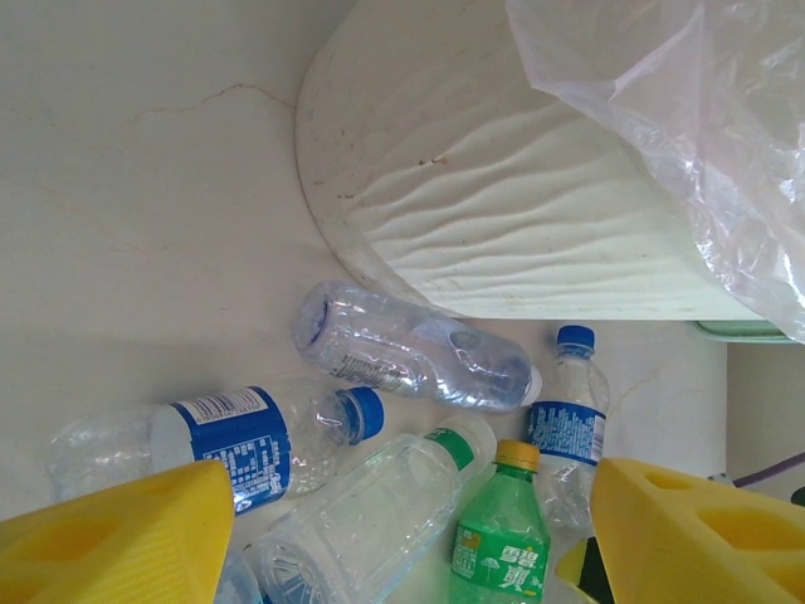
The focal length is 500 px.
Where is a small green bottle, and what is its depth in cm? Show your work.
Location: (501, 548)
Endpoints: (460, 519), (547, 531)
Span in the image = sqrt((547 - 460)^2 + (531 - 519)^2) = 88 px
Real span ≈ 5.8 cm
Depth = focal length * real span / span in the image = 500 * 5.8 / 88 = 33.0 cm
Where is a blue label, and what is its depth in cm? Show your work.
Location: (239, 430)
Endpoints: (221, 395), (266, 502)
Span in the image = sqrt((266 - 221)^2 + (502 - 395)^2) = 116 px
Real span ≈ 5.1 cm
Depth = focal length * real span / span in the image = 500 * 5.1 / 116 = 22.0 cm
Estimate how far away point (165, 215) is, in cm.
25.1
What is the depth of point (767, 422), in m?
0.668
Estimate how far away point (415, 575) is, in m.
0.328
